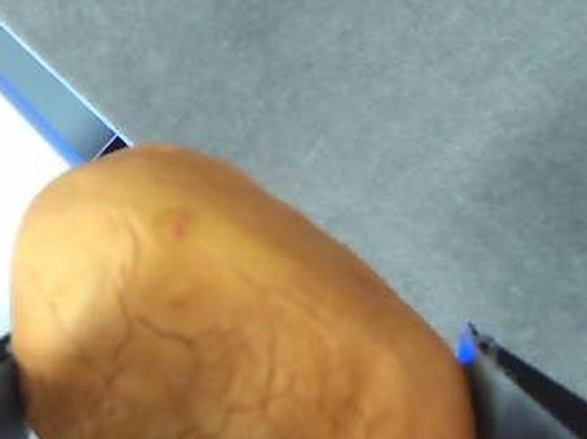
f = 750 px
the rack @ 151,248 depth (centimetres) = Not in this picture
potato pixel = 240,373
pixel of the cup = Not in this picture
